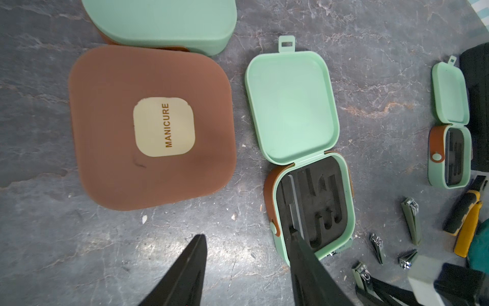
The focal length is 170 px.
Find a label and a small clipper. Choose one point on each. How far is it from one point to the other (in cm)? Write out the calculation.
Label: at (162, 116), depth ≈ 12.4 cm
Small clipper: at (410, 206), depth ≈ 27.4 cm
Offset across the image ≈ 34.2 cm
Depth offset = 27.4 − 12.4 = 15.0 cm
Distance = √(offset across the image² + depth offset²) = √(34.2² + 15.0²) = 37.3 cm
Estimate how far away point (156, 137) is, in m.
0.122
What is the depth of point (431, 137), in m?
0.308
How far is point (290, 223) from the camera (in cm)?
19.1
